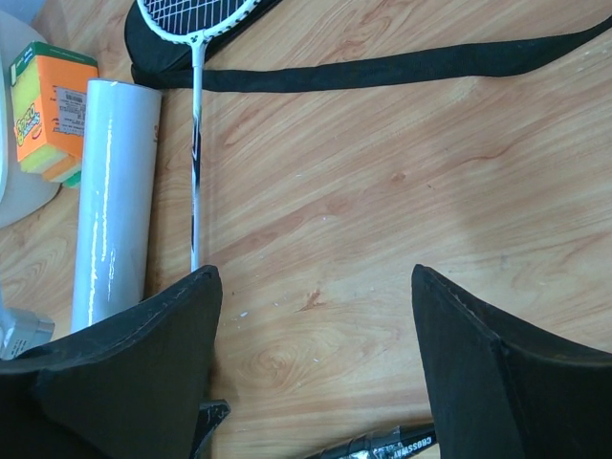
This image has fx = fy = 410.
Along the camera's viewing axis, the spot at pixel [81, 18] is 20.0 in out.
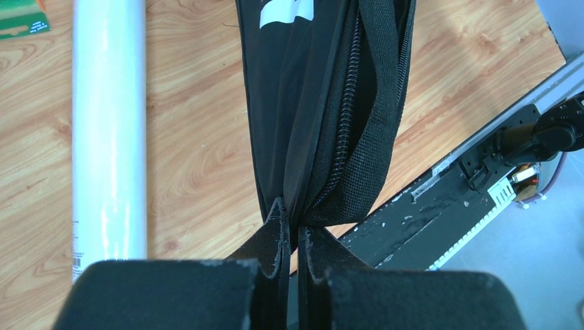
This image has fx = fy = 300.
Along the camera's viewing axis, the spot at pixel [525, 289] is 19.4 in out.
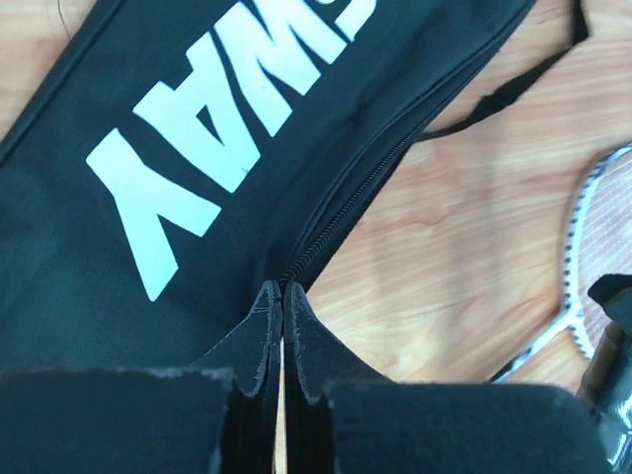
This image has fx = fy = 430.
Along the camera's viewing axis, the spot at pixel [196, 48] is 7.5 in out.
